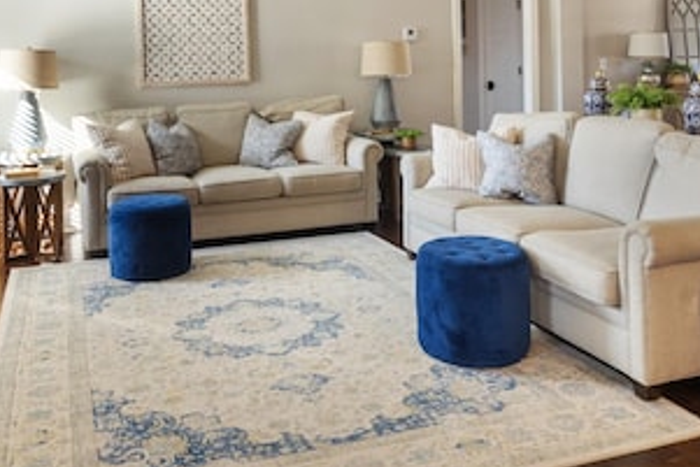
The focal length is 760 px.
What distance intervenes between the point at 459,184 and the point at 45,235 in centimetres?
276

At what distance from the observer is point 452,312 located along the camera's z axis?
3097mm

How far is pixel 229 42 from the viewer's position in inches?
235

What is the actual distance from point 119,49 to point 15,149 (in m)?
1.10

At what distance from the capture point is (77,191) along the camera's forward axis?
5042 mm

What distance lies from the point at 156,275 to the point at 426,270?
6.00 feet

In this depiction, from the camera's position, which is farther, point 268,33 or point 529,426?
point 268,33

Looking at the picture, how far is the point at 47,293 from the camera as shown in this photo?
13.6 feet

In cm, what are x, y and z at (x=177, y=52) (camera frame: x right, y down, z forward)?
(-136, -143, 583)

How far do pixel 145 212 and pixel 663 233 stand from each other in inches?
108

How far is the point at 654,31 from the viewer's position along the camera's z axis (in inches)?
308

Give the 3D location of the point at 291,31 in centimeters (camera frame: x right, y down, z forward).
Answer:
(-48, -168, 616)

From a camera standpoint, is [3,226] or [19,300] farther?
[3,226]

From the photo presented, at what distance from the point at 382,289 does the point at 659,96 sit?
209cm

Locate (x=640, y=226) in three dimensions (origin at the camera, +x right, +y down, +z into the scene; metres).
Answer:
(1.01, -0.03, 2.73)

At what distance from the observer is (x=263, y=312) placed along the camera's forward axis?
3825mm

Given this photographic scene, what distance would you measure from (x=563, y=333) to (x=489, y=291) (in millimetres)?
427

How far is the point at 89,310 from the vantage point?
3.86 m

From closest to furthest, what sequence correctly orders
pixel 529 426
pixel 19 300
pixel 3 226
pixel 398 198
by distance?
pixel 529 426, pixel 19 300, pixel 3 226, pixel 398 198

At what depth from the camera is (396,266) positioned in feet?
15.2

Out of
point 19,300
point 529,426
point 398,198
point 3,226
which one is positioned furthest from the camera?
point 398,198

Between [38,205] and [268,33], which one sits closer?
[38,205]

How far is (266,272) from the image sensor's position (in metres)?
4.52
